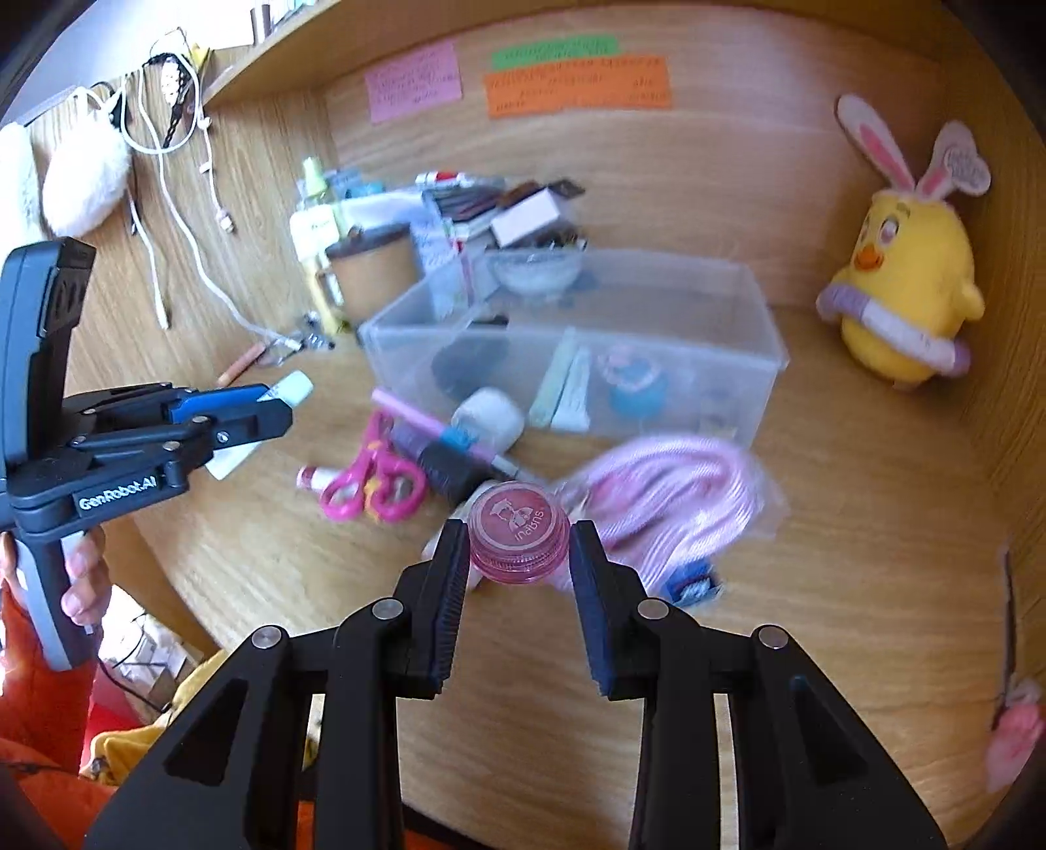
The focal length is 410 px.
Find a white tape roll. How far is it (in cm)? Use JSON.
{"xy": [488, 414], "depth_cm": 23.2}
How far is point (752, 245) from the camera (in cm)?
34.7
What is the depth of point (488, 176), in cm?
42.0
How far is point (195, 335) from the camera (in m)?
0.36
